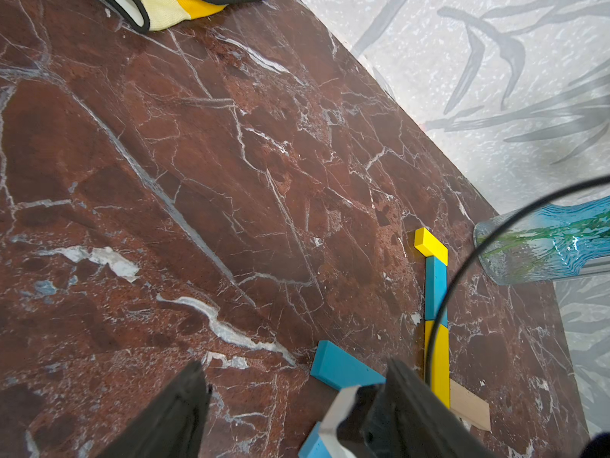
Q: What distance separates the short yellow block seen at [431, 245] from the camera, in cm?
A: That's 39.2 cm.
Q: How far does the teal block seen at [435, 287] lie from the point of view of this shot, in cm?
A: Around 36.6 cm.
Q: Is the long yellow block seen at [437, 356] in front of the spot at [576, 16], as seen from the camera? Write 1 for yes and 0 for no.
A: 1
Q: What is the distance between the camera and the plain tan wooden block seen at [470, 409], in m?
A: The plain tan wooden block seen at [470, 409] sits about 0.330 m away.
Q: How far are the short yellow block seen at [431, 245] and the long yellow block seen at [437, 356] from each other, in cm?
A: Estimated: 14.4 cm.
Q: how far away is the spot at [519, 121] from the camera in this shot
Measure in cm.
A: The spot at [519, 121] sits about 51.0 cm away.
